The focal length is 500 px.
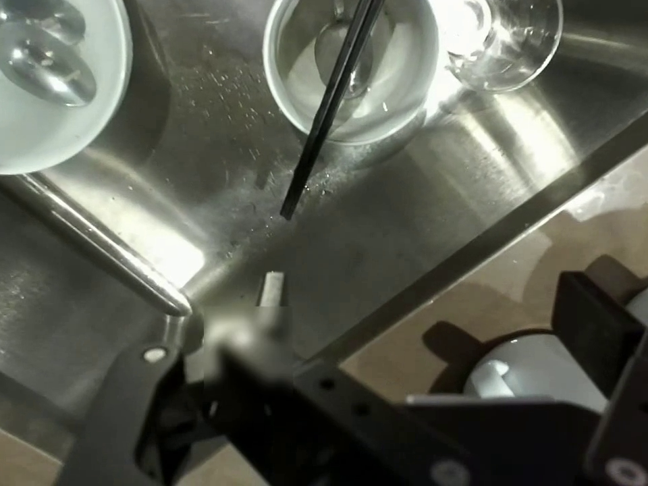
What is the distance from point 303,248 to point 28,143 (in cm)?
21.2

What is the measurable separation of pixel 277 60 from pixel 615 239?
0.226 meters

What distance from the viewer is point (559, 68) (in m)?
0.329

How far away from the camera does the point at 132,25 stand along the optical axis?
35.5cm

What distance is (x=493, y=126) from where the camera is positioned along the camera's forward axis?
37.7 cm

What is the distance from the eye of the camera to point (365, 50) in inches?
13.95

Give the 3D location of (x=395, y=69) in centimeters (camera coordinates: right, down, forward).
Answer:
(5.2, -12.6, 35.8)

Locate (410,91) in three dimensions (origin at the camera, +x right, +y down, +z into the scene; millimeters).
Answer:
(58, -101, 328)

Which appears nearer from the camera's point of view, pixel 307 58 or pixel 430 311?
pixel 430 311

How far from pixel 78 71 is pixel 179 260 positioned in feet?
0.556

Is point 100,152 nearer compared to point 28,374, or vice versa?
point 28,374

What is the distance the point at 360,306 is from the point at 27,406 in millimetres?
241

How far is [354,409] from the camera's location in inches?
3.34

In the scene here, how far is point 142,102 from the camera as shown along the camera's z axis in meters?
0.378

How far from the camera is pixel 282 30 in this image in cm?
32.6

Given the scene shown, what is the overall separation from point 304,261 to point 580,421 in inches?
13.45

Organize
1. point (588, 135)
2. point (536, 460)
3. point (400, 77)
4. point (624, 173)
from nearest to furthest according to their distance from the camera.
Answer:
point (536, 460), point (624, 173), point (588, 135), point (400, 77)

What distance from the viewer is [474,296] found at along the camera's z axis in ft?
0.843

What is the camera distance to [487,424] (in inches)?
3.51

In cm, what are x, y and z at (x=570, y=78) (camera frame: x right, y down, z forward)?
(16.1, -10.8, 32.2)

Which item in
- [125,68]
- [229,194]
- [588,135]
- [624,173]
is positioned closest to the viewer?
[624,173]

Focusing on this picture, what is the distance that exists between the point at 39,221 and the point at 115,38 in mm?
162
